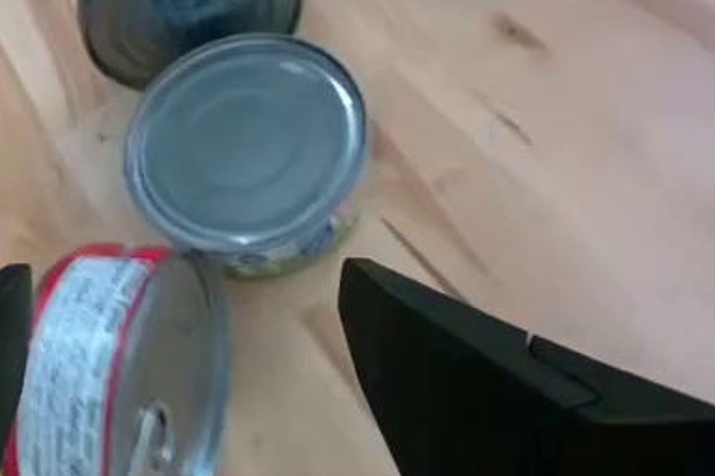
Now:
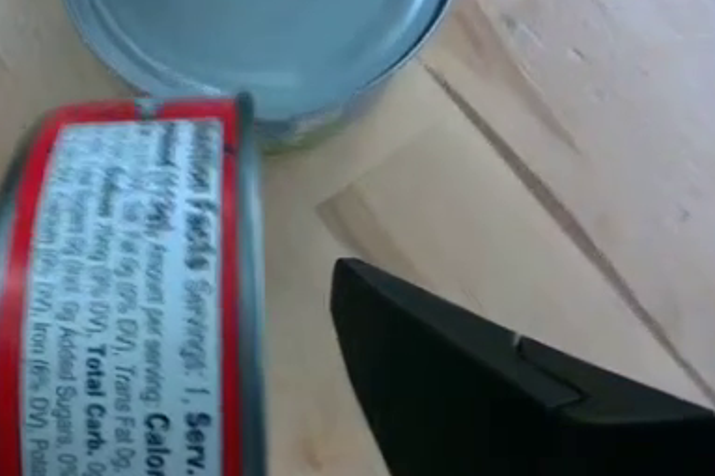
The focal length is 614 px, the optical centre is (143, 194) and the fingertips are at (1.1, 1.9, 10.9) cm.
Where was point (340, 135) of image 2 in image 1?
[313, 266]
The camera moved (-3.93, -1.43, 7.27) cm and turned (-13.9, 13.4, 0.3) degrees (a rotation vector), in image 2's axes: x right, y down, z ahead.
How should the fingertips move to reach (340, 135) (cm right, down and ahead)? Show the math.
Same point in image 1: (313, 266)
Lens distortion: small
With the camera's turn undone = (313, 266) rotated by (13.9, -13.4, -0.3) degrees = (165, 115)
Disparity in x = 165 - 340 = -175 px
Pixels from centre = 165 - 143 = 22 px
Depth = (focal length × move right - pixels from centre × move ahead) / disparity = (614 × (-3.93) - 22 × 7.27) / (-175) = (-2413.02 - 159.94) / (-175) = -2572.96 / (-175) = 14.7 cm
Right of the camera = (x - centre x) × depth / focal length = (340 - 143) × 14.7 / 614 = 4.7 cm
Down from the camera = (y - centre y) × depth / focal length = (135 - 194) × 14.7 / 614 = -1.4 cm
From the fingertips = (right, down, depth) - fingertips = (4.7, -1.4, 14.7) - (1.1, 1.9, 10.9) = (3.6, -3.3, 3.8) cm
Between the fingers? no
